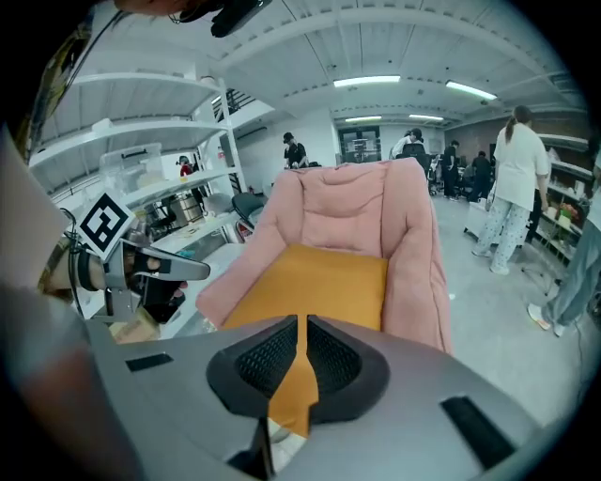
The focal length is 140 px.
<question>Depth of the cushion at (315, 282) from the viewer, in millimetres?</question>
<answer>377 millimetres, roughly.</answer>
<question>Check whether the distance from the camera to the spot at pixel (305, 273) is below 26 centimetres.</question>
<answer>nope</answer>
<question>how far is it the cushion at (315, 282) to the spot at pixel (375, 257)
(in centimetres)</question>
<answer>My estimate is 22.2 centimetres.</answer>
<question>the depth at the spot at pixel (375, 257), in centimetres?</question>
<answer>Roughly 43.7 centimetres from the viewpoint.</answer>
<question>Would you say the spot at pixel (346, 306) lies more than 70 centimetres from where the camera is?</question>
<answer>nope</answer>
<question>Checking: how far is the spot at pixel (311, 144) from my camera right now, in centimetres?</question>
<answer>Depth: 382.9 centimetres.</answer>
